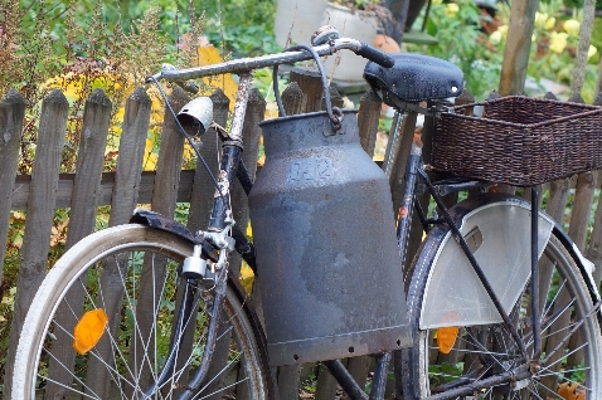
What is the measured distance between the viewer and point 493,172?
374cm

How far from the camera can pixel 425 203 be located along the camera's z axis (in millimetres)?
3988

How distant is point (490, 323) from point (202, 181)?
1182mm

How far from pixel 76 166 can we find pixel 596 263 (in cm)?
237

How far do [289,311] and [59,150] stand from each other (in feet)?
2.40

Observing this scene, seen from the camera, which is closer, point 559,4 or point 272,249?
point 272,249

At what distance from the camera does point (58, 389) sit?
10.7 ft

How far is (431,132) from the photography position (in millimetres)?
3884

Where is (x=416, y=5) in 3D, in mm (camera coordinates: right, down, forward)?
(898, -1522, 9672)

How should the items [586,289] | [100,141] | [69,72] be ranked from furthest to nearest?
[586,289], [69,72], [100,141]

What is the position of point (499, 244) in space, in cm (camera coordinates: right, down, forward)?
(65, 15, 405)

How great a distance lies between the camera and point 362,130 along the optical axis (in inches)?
152

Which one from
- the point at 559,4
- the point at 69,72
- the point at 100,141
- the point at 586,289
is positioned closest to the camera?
the point at 100,141

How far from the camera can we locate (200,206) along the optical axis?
11.3 feet

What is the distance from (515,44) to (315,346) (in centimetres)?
239

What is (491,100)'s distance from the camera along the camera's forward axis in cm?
415

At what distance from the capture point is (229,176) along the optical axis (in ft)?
10.4

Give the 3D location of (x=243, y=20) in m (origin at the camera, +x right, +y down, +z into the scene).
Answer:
(-0.39, -1.22, 8.30)

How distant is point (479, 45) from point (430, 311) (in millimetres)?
4655

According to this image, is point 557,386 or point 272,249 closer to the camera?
point 272,249

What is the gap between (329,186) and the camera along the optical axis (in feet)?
10.4

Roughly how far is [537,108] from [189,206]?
1.35 m

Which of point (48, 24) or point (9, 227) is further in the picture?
point (48, 24)
